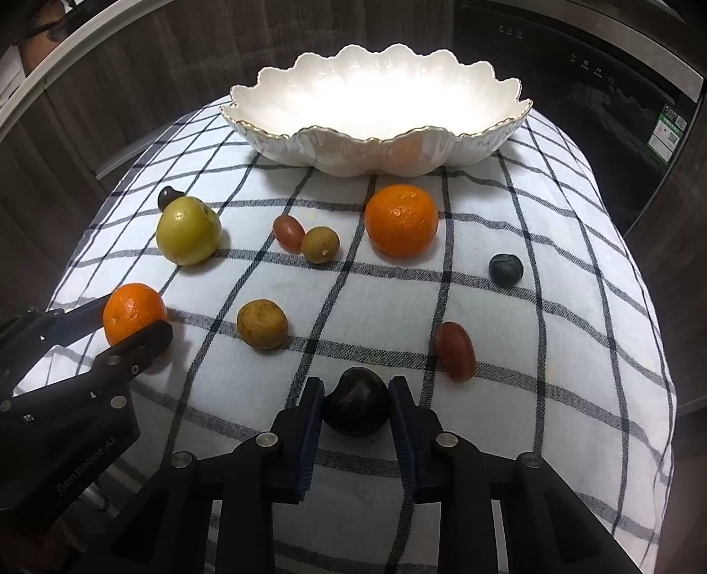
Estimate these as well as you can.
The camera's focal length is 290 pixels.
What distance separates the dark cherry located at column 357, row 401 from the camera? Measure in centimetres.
The dark cherry located at column 357, row 401 sits about 10.3 centimetres away.
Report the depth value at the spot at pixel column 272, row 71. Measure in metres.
About 0.268 metres from the camera.
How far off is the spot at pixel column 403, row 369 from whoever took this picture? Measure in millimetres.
It's about 138 millimetres away.
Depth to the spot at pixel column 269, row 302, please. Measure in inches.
Roughly 5.7 inches from the viewpoint.
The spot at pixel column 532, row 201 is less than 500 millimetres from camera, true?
yes
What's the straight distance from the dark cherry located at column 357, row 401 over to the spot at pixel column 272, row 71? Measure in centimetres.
Straight line: 36.0 centimetres.
